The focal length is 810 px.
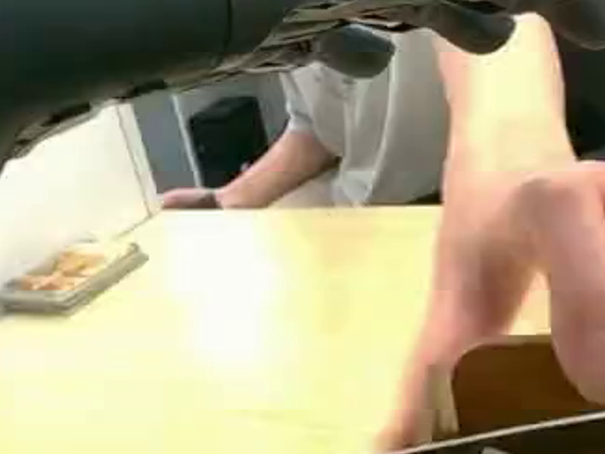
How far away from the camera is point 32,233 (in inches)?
24.89

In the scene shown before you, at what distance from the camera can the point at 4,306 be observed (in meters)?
0.605

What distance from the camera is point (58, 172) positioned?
651 mm

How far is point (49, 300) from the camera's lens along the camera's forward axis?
0.578m

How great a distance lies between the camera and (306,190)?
1.050 meters

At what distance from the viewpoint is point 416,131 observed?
0.832 metres
